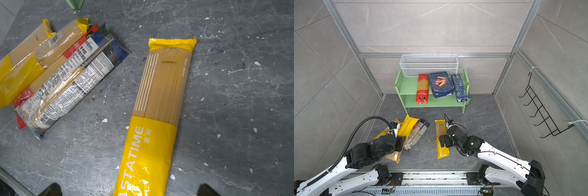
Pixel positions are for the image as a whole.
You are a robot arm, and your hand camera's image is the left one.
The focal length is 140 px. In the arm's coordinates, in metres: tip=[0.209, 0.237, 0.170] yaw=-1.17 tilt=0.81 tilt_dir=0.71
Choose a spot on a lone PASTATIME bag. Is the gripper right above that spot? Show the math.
Lone PASTATIME bag: at (153, 125)
Where the gripper would land: (154, 169)
Error right in the image ≈ 0.000 m
Error up in the image ≈ 0.065 m
Image right, in the arm's axes = (cos(yaw), sin(yaw)) = (cos(-1.17), sin(-1.17)) = (0.390, -0.921)
Image up, in the arm's axes = (-sin(yaw), cos(yaw)) = (0.921, 0.390)
Move = error right * image right + error up * image up = 0.000 * (0.390, -0.921) + 0.065 * (0.921, 0.390) = (0.060, 0.025) m
New position = tip + move = (0.209, 0.237) + (0.060, 0.025) = (0.269, 0.262) m
Length of the move = sqrt(0.060^2 + 0.025^2) = 0.065 m
Lined up (within 0.02 m)? 0.065 >= 0.02, so no
